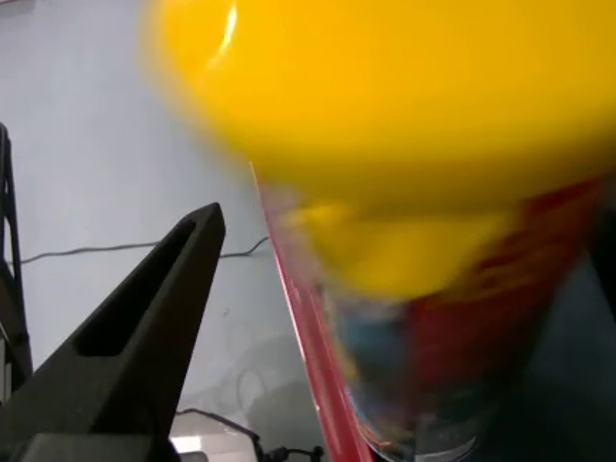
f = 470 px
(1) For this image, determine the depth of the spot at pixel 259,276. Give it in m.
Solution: 1.263 meters
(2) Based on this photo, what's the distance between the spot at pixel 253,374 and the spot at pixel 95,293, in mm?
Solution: 476 millimeters
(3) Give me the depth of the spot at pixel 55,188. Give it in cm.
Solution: 150.3 centimeters
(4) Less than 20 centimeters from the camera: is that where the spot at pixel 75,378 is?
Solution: Yes
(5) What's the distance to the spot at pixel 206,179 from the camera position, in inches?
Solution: 55.2 inches
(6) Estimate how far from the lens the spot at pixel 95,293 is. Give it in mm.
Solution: 1282 millimeters
